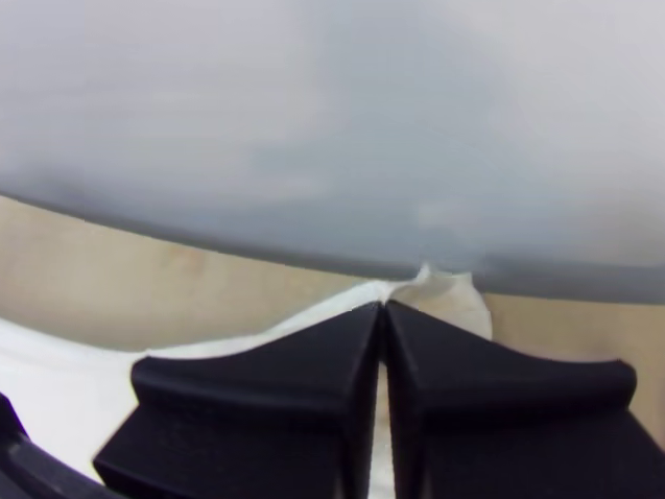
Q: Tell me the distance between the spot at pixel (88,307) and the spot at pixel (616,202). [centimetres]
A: 39.7 cm
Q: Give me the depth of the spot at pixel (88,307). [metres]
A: 0.222 m
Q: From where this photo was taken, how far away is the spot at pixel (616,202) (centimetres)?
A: 19.8 cm
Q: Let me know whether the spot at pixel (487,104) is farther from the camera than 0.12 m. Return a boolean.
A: True
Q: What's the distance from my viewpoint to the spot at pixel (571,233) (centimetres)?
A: 23.5 cm
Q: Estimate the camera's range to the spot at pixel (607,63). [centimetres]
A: 12.0 cm
